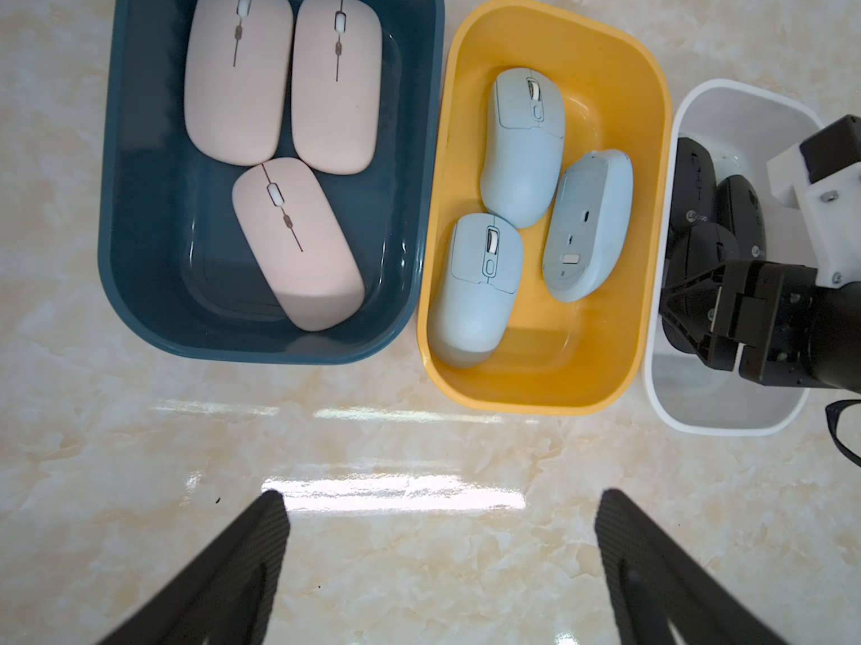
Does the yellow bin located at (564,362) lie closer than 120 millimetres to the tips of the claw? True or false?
False
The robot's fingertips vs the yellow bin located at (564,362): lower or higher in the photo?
Lower
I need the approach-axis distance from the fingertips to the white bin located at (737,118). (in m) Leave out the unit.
0.281
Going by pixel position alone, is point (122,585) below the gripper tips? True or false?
True
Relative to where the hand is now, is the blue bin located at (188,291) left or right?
left
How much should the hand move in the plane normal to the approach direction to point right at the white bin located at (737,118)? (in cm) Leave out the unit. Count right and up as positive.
24.2, 7.2
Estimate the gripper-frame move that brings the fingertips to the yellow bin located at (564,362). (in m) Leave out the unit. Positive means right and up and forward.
0.099, -0.098, 0.199
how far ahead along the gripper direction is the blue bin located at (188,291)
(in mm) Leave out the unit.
161
